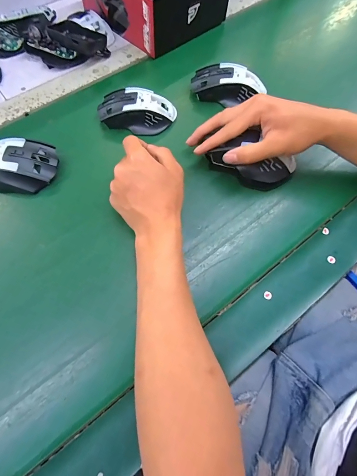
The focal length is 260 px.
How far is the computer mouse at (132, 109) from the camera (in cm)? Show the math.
Edge pixels: (102, 101), (174, 120)
Physical span ≈ 11.2 cm
Span in pixels = √((174 - 102)² + (120 - 101)²) = 74 px
Distance from the camera = focal length × physical span / span in pixels = 260 × 11.2 / 74 = 39.4 cm
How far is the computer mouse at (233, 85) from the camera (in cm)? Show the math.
Edge pixels: (195, 96), (254, 74)
Physical span ≈ 9.9 cm
Span in pixels = √((254 - 195)² + (96 - 74)²) = 63 px
Distance from the camera = focal length × physical span / span in pixels = 260 × 9.9 / 63 = 40.9 cm
